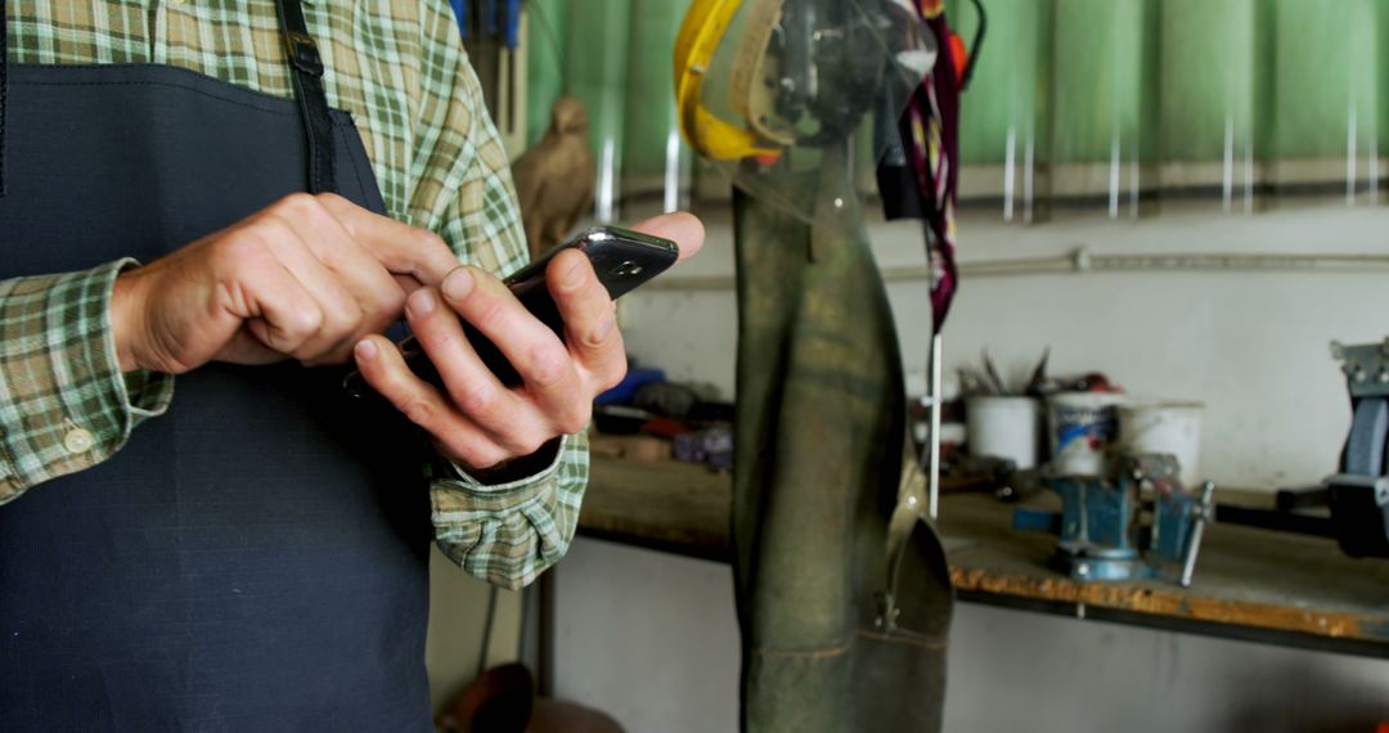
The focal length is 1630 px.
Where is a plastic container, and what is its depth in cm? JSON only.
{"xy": [1165, 434], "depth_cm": 250.8}
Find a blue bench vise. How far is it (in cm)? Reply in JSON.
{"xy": [1125, 522], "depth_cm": 201.3}
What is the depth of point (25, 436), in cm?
115.3
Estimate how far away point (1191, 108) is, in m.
2.774
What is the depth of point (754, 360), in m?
2.084
